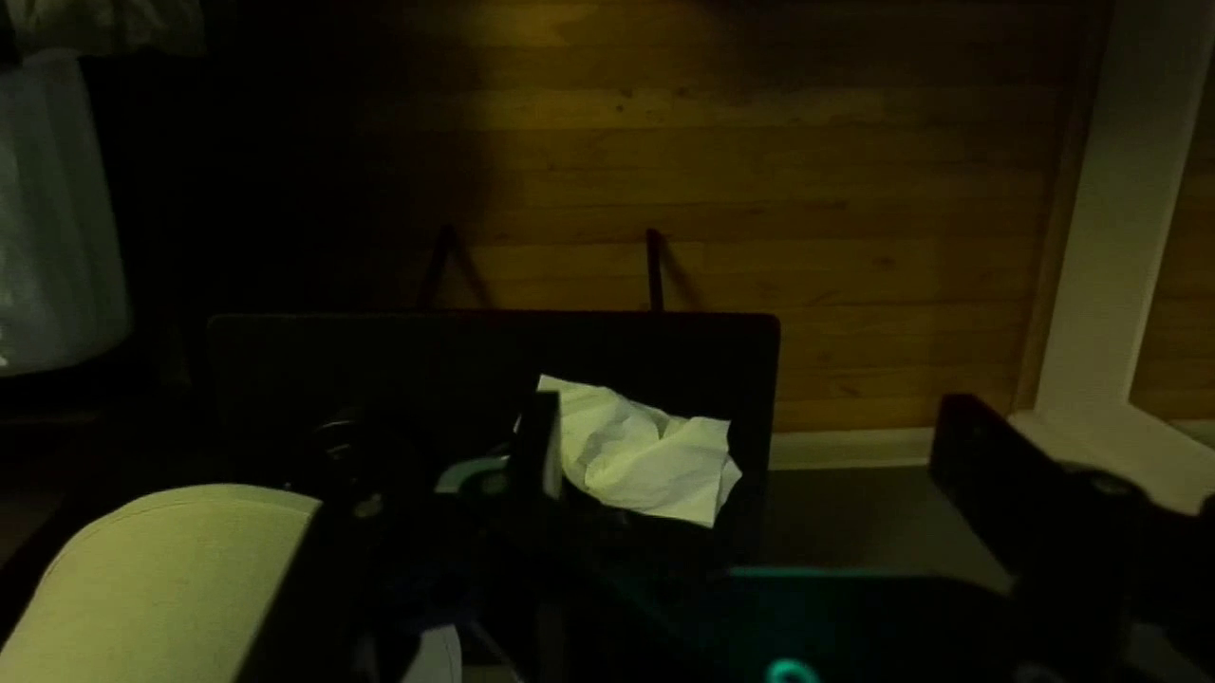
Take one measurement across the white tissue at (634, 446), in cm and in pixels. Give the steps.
True size ≈ 9.5 cm
Edges: (618, 506), (646, 406)
Size in pixels = sqrt((646 - 618)^2 + (506 - 406)^2) = 104 px
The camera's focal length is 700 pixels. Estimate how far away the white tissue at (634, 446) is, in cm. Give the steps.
Depth = focal length * true size / size in pixels = 700 * 9.5 / 104 = 63.9 cm
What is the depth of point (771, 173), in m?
1.28
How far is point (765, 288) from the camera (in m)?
1.36
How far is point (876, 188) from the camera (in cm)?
130.0
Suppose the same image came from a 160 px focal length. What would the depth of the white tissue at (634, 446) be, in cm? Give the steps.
Depth = focal length * true size / size in pixels = 160 * 9.5 / 104 = 14.6 cm
